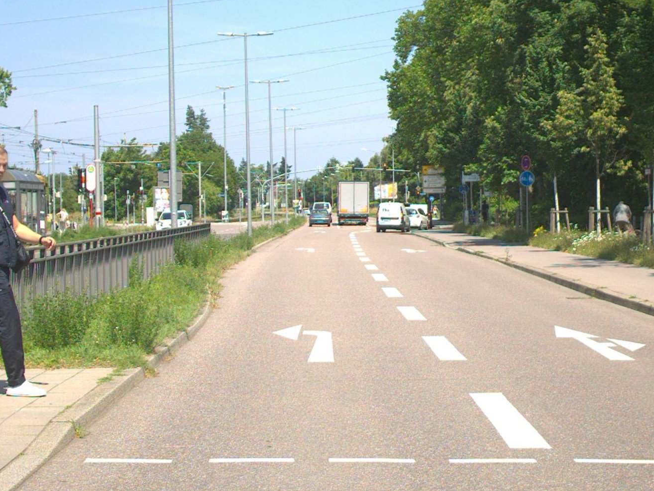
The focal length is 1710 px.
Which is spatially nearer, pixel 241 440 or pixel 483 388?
pixel 241 440

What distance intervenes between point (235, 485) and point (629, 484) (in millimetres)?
2128

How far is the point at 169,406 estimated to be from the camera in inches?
499

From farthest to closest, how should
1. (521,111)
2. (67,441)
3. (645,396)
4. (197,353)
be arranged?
(521,111)
(197,353)
(645,396)
(67,441)

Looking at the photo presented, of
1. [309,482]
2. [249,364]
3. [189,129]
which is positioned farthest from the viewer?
[189,129]

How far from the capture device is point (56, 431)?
1071 cm

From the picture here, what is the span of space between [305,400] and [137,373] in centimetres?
176

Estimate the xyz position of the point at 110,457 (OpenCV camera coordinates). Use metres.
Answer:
(-1.29, 1.26, 10.23)

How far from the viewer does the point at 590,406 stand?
12758mm

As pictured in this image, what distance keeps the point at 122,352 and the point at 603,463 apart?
657 cm

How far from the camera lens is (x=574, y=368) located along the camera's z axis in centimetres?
1570

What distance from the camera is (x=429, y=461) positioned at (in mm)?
10084

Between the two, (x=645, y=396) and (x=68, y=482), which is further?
(x=645, y=396)

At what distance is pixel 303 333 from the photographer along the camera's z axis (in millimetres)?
19972

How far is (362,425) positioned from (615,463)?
219cm

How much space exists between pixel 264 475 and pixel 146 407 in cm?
326

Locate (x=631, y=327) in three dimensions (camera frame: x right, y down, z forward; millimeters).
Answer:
(3786, 1009, 21236)

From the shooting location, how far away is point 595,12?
58.3 metres

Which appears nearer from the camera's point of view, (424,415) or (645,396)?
(424,415)

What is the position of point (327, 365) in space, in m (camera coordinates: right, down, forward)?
(0.01, 1.11, 16.05)

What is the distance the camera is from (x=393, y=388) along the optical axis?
14.0m

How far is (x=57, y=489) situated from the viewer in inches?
356

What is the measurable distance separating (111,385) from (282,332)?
699cm
